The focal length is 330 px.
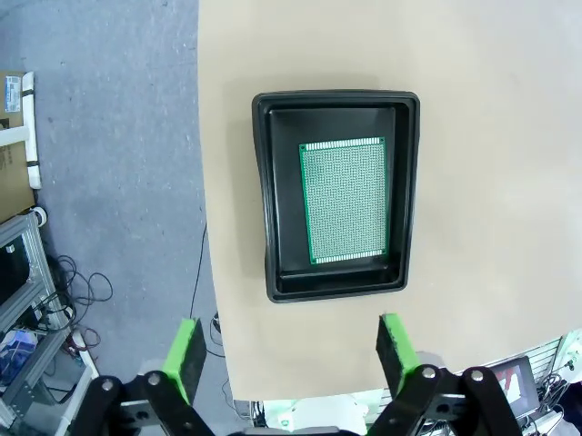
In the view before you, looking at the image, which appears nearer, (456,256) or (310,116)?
(310,116)

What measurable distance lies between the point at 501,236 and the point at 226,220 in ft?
1.046

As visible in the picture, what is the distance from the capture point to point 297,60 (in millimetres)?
261

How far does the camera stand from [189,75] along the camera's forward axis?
40.15 inches

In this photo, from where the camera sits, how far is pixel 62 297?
1.232m

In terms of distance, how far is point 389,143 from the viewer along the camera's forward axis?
0.945 feet

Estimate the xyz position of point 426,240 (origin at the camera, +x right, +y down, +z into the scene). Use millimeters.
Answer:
(146, 20, 332)

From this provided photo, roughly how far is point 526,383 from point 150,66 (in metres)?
1.493

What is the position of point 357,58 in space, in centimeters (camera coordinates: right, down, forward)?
(5.9, -14.6, 26.3)

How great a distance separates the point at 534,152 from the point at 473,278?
173mm

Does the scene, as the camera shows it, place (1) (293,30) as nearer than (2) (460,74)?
Yes

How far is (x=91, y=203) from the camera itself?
3.758ft

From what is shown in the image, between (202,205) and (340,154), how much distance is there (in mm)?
976

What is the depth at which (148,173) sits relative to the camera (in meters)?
1.127

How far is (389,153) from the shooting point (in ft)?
0.956

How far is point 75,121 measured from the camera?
1024 mm

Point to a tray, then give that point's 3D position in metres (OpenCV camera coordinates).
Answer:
(411, 182), at (0.105, -0.035, 0.273)

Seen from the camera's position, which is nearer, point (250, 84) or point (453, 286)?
point (250, 84)
